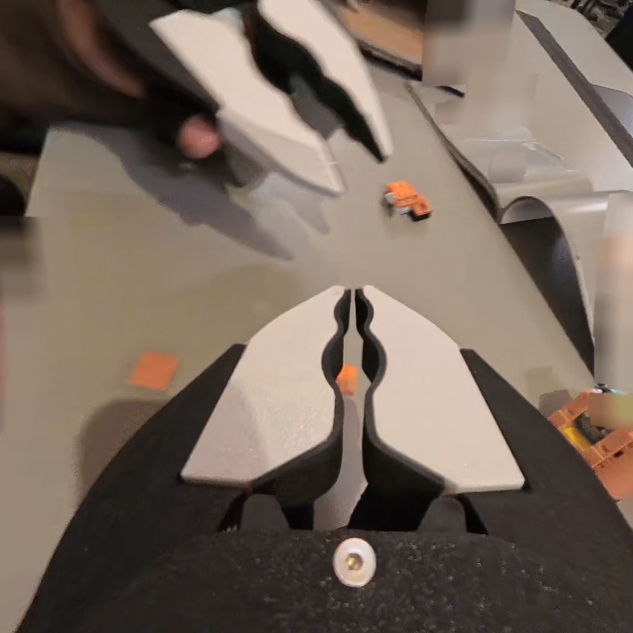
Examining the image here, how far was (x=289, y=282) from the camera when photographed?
0.221 meters

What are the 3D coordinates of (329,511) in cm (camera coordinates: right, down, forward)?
(0.8, 9.1, 16.8)

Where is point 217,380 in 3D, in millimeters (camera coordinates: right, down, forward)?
(-22, 15, 88)

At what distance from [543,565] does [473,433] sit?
0.085 feet

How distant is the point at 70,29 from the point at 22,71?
0.049 meters

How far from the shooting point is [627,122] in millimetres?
439

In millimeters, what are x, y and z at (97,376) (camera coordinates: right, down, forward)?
(-99, 28, 178)

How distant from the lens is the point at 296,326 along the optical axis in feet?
0.343

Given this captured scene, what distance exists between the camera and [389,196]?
0.852 feet

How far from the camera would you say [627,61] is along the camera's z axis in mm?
2987

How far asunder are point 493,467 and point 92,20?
0.241 meters

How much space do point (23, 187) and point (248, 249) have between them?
0.537 feet

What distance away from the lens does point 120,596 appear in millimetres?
50

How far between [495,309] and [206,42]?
22.3cm

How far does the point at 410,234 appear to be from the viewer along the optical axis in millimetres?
260

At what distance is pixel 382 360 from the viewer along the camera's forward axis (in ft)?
0.299

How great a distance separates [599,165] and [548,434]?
1.489 ft

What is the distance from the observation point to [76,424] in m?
0.168
